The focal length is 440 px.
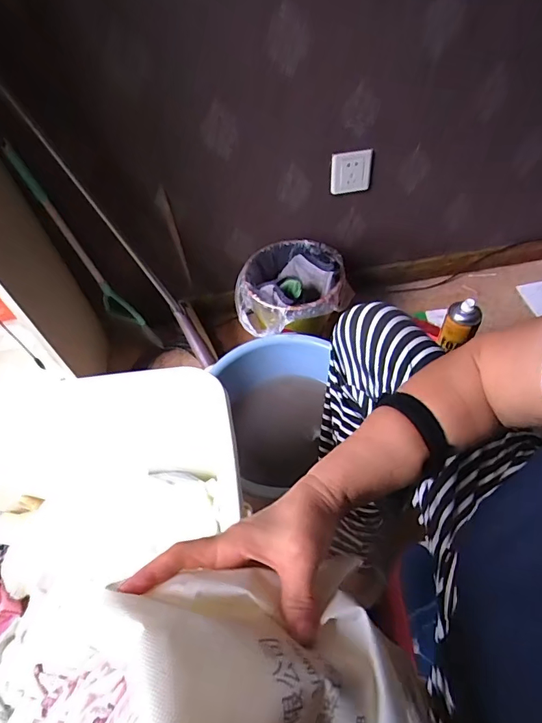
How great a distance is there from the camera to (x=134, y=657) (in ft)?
0.731

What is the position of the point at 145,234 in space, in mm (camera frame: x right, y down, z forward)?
(-288, -292, 1055)

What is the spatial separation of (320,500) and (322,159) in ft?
2.932

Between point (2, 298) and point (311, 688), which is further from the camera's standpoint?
point (2, 298)

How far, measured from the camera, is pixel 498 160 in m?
1.033

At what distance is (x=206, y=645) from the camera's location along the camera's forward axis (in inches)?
8.91

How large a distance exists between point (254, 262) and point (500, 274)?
724 millimetres

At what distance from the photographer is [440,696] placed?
381 mm

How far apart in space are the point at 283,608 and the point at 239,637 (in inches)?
1.91

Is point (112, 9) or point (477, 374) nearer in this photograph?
point (477, 374)

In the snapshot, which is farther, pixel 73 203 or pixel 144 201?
pixel 144 201

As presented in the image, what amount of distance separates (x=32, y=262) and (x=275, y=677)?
3.190 ft

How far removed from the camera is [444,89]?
0.927 m

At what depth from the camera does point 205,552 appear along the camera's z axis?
303mm

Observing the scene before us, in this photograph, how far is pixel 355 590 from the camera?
0.696 meters

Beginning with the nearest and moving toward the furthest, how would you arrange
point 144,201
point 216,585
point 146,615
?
point 146,615
point 216,585
point 144,201

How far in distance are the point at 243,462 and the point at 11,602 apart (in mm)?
454

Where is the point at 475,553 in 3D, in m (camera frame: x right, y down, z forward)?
(0.163, 0.153, 0.342)

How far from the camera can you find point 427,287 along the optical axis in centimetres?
124.5

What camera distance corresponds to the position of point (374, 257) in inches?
46.01

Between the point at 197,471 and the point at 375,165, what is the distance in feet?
2.416

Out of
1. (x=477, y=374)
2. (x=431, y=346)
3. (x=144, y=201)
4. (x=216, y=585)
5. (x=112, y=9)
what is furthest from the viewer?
(x=144, y=201)

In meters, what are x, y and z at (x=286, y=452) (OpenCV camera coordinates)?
(0.032, 0.183, 0.883)
